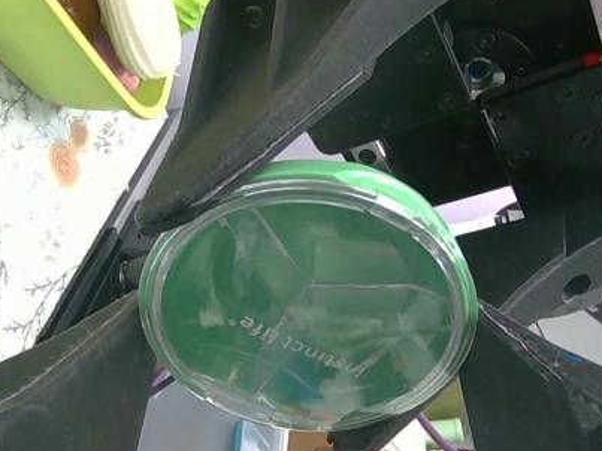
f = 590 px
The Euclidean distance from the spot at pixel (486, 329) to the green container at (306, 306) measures 1.5 inches.
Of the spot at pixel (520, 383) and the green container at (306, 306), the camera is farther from the green container at (306, 306).
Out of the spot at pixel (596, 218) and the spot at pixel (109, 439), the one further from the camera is the spot at pixel (596, 218).
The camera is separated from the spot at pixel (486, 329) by 4.7 inches.
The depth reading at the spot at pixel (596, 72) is 6.0 inches.
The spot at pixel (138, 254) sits 20.3 inches from the camera.
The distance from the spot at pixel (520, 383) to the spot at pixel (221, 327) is 2.4 inches.
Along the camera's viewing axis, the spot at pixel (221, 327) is 5.0 inches out.
